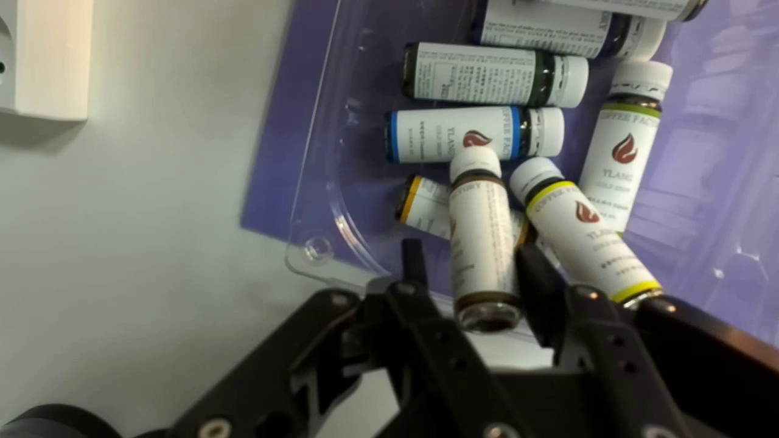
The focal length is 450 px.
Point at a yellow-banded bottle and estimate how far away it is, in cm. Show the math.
Position in the image: (587, 239)
Edge pixels: (556, 257), (604, 218)
Span in pixels = √((604 - 556)² + (257 - 218)²) = 62 px
Real span ≈ 2.4 cm
Depth = focal length · real span / span in pixels = 450 · 2.4 / 62 = 17.4 cm
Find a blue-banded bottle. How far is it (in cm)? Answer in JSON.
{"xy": [426, 135], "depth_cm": 19.7}
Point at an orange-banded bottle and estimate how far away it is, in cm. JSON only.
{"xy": [428, 207], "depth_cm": 20.6}
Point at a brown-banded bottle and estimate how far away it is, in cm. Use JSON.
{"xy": [484, 243], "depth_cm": 16.0}
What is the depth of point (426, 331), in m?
0.099
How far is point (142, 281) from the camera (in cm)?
25.4
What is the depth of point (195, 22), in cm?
22.8
